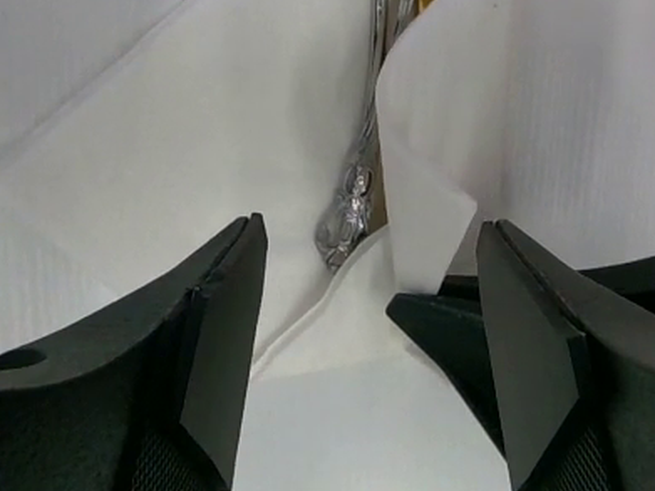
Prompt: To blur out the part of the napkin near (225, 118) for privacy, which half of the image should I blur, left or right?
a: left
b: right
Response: a

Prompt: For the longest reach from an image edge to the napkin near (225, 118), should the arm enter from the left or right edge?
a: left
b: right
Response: b

